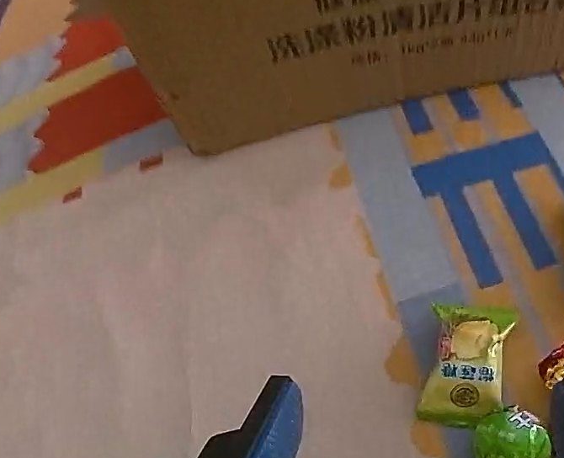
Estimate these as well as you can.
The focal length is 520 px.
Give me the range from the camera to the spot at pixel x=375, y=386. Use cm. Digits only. 17.6
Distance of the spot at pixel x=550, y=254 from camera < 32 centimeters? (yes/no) Yes.
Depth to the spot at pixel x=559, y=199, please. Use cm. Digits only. 19.0
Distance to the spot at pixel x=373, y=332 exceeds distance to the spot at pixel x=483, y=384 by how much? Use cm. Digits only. 3.2
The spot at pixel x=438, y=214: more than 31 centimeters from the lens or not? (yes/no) No.
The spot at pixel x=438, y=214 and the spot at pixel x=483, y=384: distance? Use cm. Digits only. 7.5
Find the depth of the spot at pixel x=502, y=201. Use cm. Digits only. 19.7
